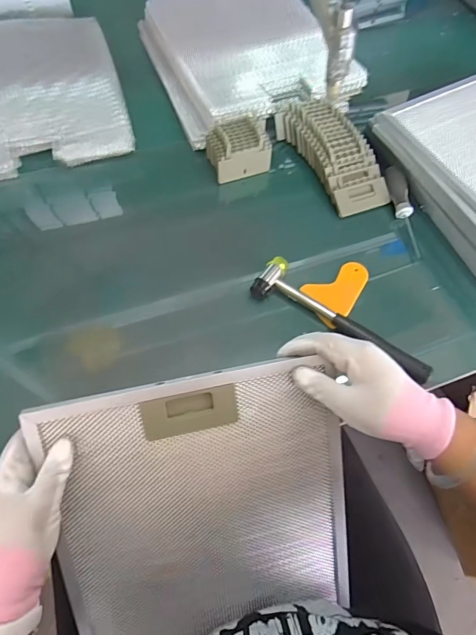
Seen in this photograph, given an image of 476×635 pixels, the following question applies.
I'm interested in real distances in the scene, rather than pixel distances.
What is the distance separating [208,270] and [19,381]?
52.6 centimetres

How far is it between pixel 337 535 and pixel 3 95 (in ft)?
2.48

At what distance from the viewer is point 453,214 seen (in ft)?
1.83

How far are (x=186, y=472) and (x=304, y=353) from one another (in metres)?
0.17

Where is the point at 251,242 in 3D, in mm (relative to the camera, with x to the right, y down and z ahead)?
(36, -203, 1094)

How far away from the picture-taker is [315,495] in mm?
425

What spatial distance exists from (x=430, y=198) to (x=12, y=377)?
916mm

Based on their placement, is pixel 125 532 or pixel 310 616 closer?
pixel 310 616

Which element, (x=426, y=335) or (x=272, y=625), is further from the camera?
(x=426, y=335)

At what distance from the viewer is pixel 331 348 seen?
360 mm

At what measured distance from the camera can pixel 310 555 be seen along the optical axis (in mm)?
445

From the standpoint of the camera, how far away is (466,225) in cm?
54.6

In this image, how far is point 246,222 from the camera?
1.07m

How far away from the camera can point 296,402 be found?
1.287 ft

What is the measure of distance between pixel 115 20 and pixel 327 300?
0.73 meters

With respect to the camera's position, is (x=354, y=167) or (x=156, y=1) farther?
(x=156, y=1)

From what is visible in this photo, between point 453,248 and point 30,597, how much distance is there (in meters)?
0.64

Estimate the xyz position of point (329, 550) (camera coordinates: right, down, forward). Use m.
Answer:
(0.099, 0.252, 0.437)

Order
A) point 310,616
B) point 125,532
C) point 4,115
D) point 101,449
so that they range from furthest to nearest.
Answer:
point 4,115
point 125,532
point 101,449
point 310,616

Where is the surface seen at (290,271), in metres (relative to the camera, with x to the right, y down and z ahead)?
(0.154, -0.134, 1.182)

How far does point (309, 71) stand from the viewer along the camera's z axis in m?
0.66

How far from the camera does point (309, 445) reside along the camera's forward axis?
41.2cm

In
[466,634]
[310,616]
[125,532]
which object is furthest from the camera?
[466,634]
